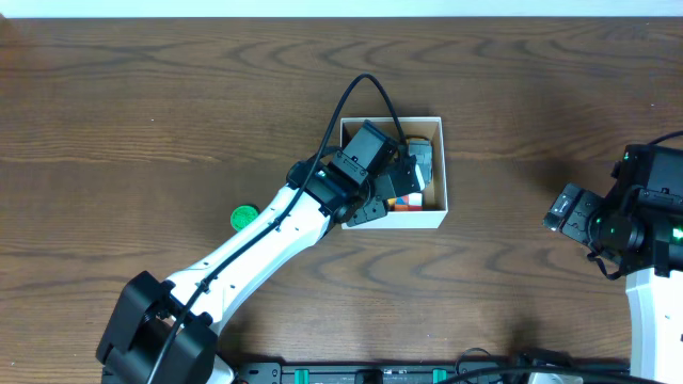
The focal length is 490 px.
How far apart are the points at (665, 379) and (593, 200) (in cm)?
27.1
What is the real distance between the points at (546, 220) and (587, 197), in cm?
6.1
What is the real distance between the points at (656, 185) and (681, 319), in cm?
14.6
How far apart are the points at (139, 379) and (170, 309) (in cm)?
6.4
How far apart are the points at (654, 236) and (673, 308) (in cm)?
6.6
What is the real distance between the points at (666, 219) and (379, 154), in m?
0.30
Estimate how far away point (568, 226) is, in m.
0.64
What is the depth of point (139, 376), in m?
0.43
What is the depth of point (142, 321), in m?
0.46
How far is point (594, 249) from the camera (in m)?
0.63
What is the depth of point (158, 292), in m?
0.42
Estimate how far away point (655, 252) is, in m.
0.45
